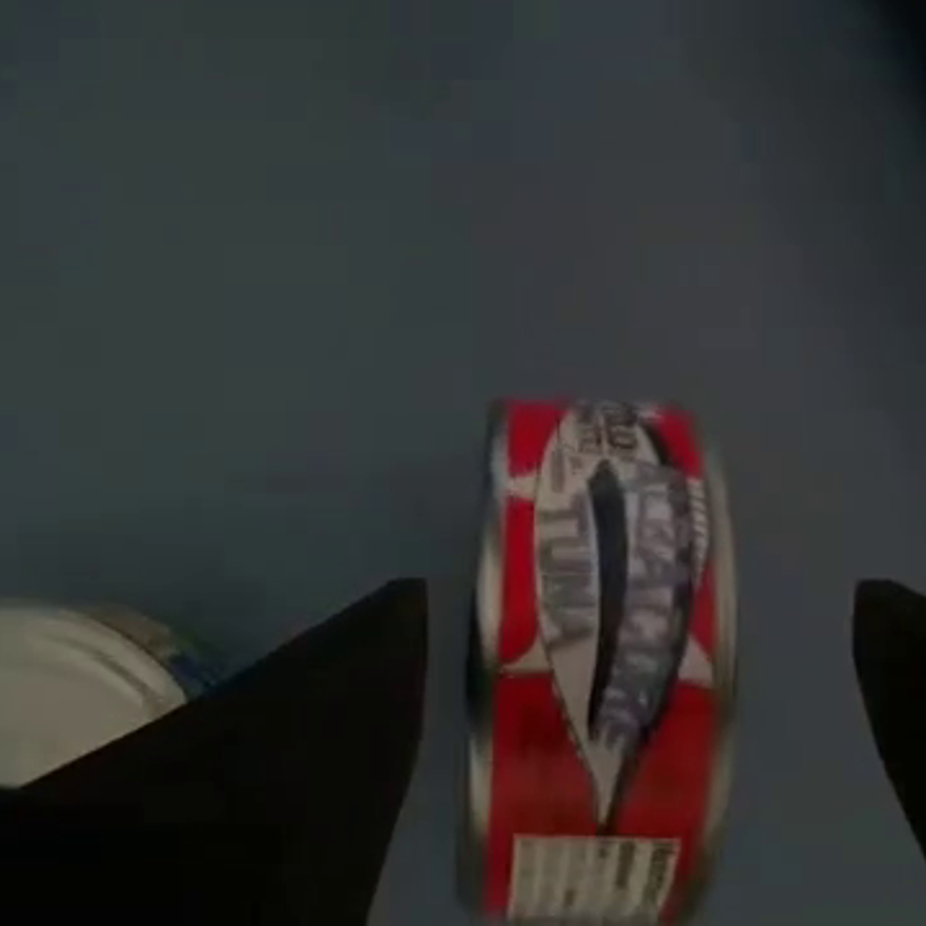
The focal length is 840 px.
Report fingertip-to-red-sided tin near x=599, y=643 range. Measure in cm. Reply in plain English.

It's 0.7cm.

